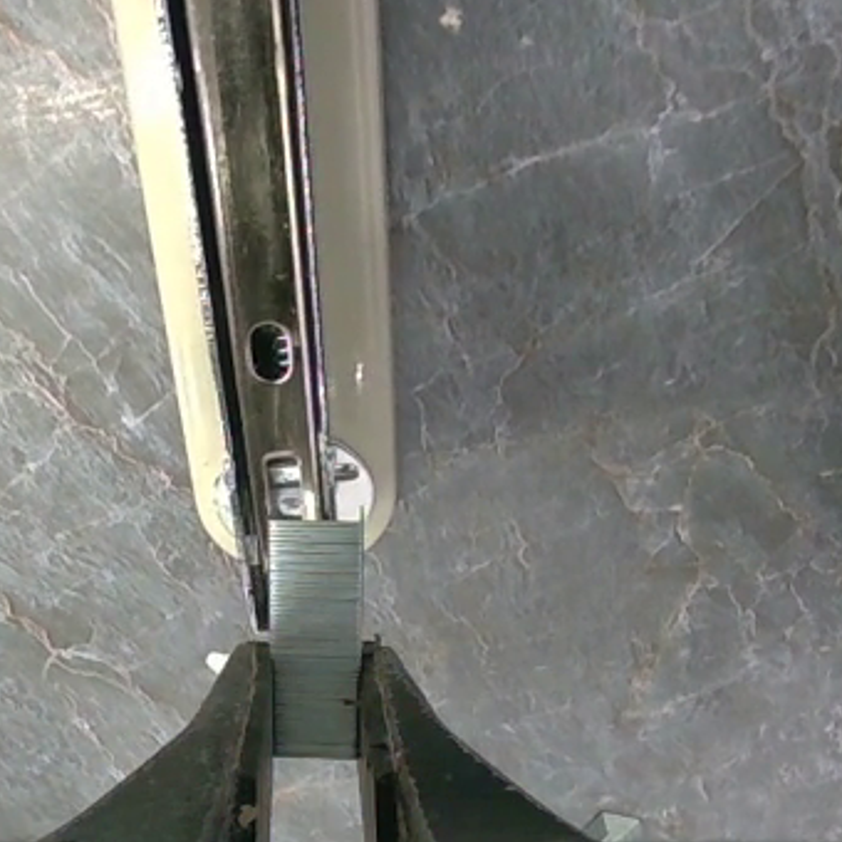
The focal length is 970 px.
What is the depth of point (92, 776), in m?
0.245
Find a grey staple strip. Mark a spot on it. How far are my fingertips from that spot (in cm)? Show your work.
Where the fingertips would meet: at (315, 665), depth: about 14.9 cm
Grey staple strip: at (315, 555), depth: about 13.2 cm
Forward = object depth - fingertip depth = 13.2 - 14.9 = -1.7 cm
Right of the fingertips: about 0.0 cm
Down from the fingertips: about -1.7 cm
Distance = sqrt(forward^2 + right^2 + down^2) = sqrt((-1.7)^2 + 0.0^2 + (-1.7)^2) = 2.4 cm
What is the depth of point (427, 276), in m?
0.155
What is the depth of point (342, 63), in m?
0.125
